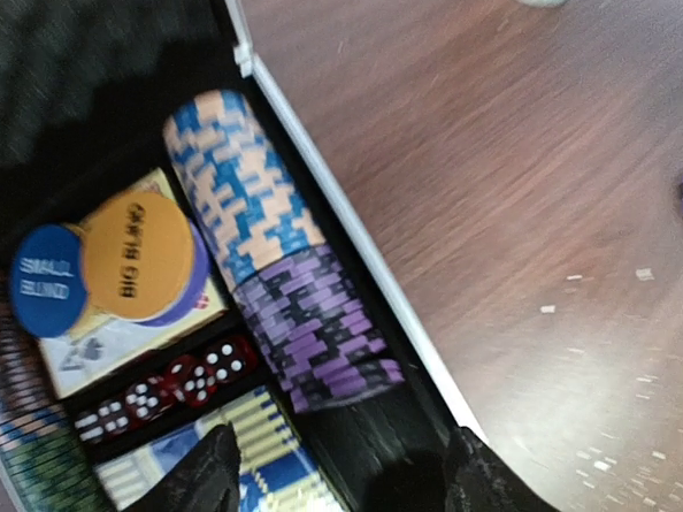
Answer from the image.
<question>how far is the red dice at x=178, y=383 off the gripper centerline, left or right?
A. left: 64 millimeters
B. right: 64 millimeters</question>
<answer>A</answer>
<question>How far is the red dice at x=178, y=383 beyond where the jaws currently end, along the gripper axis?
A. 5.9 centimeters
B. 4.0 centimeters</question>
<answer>B</answer>
